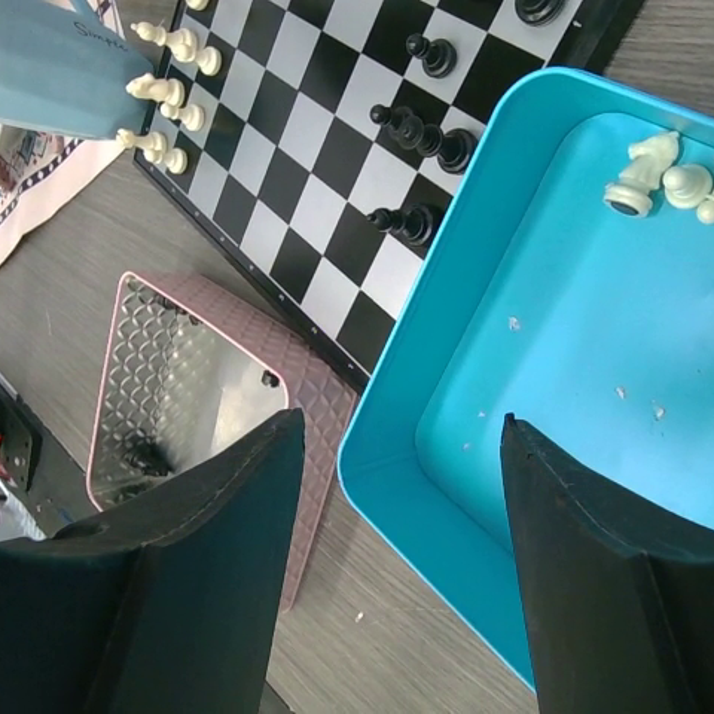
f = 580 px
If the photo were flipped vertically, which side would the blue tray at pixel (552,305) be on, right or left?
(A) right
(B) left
(A) right
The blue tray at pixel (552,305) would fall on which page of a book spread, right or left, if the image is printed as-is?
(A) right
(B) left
(A) right
